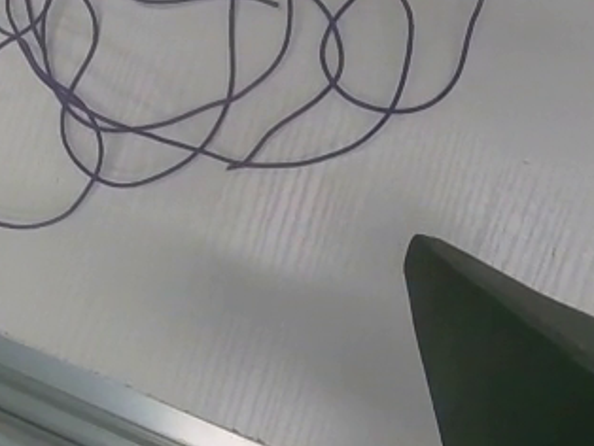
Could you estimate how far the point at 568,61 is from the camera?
11.94 inches

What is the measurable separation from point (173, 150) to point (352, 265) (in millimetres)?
90

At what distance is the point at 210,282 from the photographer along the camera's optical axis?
31.4cm

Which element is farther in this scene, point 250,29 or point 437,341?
point 250,29

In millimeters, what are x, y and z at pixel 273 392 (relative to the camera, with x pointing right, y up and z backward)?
(-10, -69, -312)

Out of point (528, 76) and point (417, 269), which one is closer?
point (417, 269)

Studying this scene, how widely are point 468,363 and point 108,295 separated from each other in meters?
0.22

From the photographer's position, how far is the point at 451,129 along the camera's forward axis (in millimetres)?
306

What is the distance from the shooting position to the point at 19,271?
320 mm

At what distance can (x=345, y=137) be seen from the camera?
0.31 metres

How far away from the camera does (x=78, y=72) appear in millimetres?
318

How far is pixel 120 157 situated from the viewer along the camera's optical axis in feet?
1.04

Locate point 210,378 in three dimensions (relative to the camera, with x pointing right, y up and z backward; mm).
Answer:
(-36, -64, -314)

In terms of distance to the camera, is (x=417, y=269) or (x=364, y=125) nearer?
(x=417, y=269)

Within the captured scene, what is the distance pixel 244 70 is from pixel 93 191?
8.5 cm

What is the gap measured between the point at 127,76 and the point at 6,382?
147 millimetres

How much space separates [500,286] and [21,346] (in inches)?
10.14

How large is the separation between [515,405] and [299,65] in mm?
226

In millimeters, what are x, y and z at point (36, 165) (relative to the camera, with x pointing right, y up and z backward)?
(-116, 26, -320)

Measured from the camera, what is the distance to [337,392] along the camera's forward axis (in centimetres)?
31.0

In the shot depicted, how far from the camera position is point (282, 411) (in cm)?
31.2
